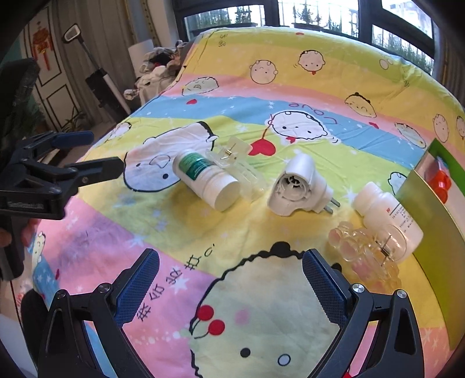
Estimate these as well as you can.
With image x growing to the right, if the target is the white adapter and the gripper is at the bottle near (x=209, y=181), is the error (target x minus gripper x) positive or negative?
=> positive
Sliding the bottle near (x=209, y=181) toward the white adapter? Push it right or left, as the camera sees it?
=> right
